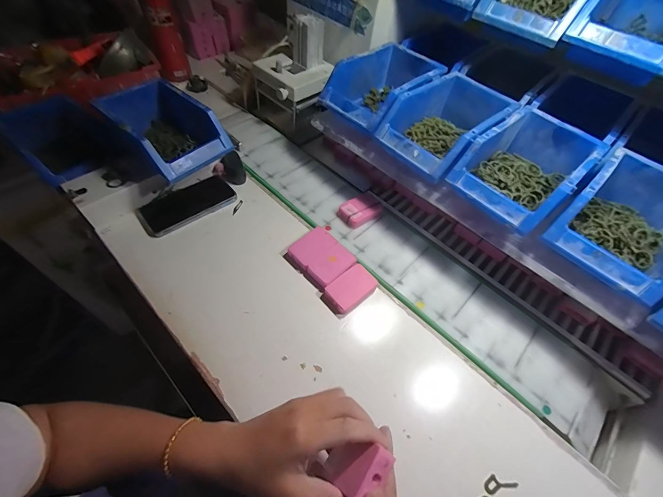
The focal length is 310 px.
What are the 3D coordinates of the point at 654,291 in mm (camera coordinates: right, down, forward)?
(337, 45, 320)

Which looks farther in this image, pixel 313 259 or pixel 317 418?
pixel 313 259

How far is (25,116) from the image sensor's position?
59.2 centimetres

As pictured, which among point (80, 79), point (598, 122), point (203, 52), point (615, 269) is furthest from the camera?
point (203, 52)

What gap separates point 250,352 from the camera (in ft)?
1.298

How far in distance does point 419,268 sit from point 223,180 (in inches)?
15.00

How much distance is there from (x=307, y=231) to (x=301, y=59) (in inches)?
13.86

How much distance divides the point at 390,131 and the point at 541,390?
15.65 inches

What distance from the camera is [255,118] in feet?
2.219

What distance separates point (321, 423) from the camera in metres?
0.265

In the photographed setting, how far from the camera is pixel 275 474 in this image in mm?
248

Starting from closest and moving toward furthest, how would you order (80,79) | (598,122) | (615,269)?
(615,269) → (598,122) → (80,79)

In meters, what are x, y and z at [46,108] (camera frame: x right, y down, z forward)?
(-0.535, -0.264, 0.578)

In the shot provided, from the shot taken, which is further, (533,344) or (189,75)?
(189,75)

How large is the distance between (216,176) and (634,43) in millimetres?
614

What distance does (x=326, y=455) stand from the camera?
0.993 ft

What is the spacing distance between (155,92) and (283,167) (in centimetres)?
24.5

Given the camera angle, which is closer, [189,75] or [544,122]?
[544,122]

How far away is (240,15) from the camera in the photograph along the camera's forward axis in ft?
2.672

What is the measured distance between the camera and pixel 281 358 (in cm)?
39.4

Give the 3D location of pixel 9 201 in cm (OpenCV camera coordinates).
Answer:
(-64.9, -9.5, 61.9)

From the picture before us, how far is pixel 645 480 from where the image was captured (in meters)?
0.344

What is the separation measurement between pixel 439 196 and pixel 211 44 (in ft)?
2.619
